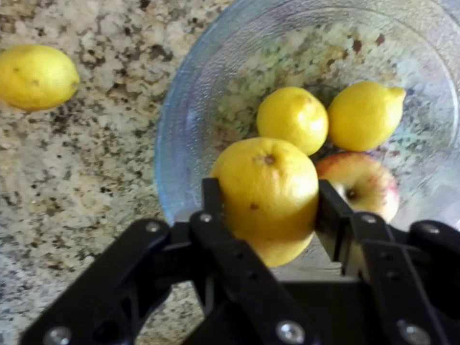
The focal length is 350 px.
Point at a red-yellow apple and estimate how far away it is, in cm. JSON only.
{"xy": [369, 184], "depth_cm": 30.1}
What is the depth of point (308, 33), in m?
0.320
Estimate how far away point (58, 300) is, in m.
0.086
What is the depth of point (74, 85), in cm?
31.3
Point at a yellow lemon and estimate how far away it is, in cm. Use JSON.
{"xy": [265, 167], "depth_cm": 15.1}
